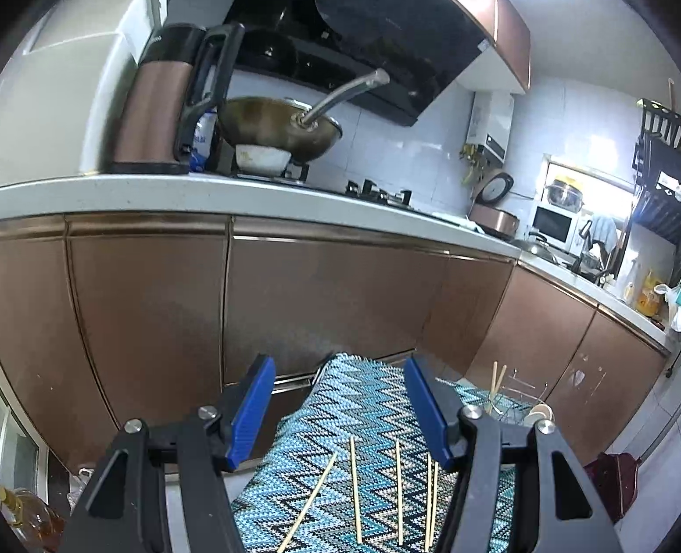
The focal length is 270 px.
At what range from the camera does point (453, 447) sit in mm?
68

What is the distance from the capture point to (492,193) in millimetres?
1471

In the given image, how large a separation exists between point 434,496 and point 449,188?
151.3 centimetres

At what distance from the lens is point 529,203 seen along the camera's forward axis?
1381 millimetres

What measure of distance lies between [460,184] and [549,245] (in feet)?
2.220

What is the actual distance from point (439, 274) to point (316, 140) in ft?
1.518

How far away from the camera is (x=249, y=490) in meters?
0.253

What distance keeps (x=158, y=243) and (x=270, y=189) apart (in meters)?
0.178

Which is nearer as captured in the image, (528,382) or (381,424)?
(381,424)

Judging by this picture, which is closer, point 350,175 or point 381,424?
point 381,424

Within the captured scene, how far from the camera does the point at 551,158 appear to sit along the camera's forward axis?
1.248 meters

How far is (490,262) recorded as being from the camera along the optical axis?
0.863m

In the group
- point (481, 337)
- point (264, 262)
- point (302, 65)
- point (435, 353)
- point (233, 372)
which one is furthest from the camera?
point (481, 337)

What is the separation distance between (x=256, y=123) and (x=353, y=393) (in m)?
0.588

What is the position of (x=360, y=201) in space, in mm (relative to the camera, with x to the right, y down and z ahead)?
(37, -137, 482)

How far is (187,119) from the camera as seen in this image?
11.65 inches

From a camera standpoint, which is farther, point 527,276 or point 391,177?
point 391,177

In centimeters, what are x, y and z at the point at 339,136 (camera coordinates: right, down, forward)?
(-0.2, -34.8, 60.3)

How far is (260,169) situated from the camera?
1.499 ft

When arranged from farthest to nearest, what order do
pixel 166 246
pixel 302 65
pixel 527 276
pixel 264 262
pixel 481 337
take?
pixel 481 337 → pixel 527 276 → pixel 302 65 → pixel 264 262 → pixel 166 246

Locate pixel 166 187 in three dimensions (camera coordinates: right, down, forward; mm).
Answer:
(-225, -118, 284)

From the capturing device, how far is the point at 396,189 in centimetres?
123.2

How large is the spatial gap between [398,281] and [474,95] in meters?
1.470
